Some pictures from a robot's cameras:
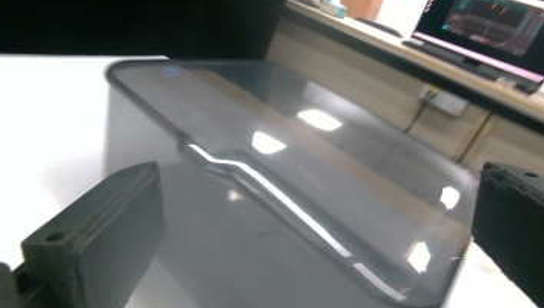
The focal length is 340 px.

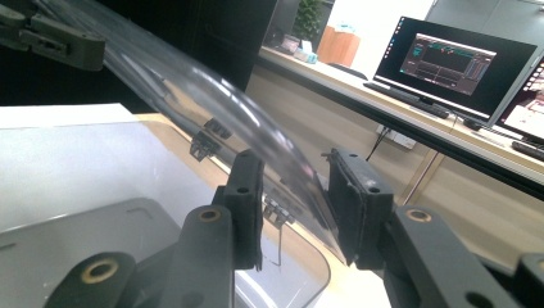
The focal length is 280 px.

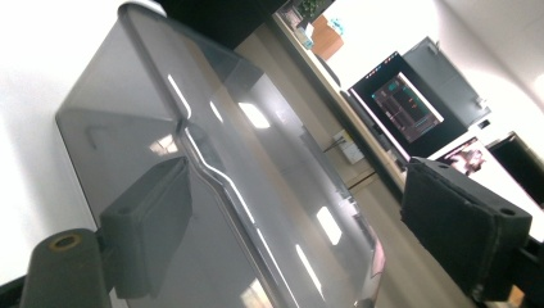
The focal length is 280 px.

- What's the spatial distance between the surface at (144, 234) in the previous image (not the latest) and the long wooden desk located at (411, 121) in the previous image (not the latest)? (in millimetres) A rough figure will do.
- About 906 mm, straight-line.
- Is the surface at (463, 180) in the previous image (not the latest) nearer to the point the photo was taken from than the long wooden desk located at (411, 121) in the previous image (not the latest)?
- No
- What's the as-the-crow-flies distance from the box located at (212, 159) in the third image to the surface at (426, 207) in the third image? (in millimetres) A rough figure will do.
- Just about 93 mm.
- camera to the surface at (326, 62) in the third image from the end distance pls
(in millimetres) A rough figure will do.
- Its depth is about 1540 mm.
